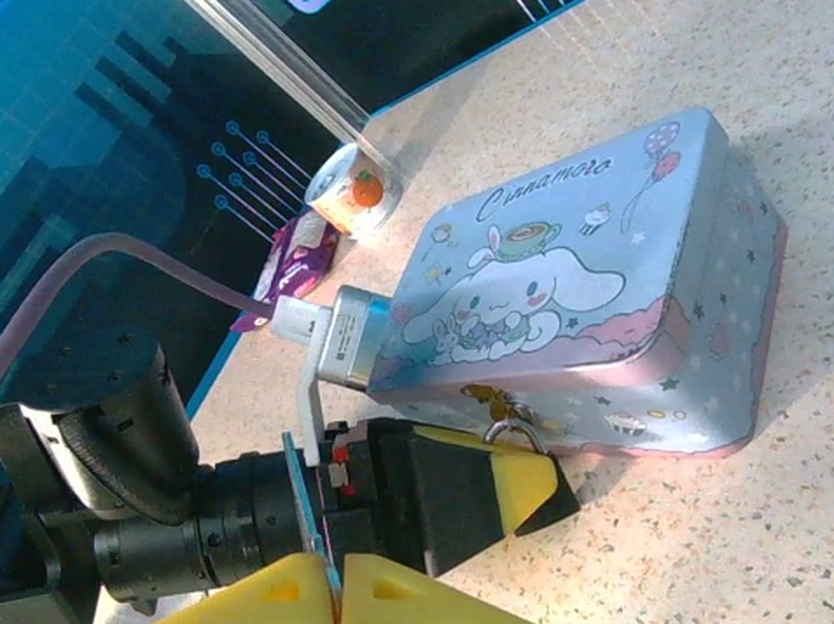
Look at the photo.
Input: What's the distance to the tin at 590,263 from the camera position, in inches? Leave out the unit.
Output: 11.0
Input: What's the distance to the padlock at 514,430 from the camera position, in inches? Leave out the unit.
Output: 11.9
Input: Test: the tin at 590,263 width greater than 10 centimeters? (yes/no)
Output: Yes.
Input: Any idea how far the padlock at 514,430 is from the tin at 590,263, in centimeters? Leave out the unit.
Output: 7.9
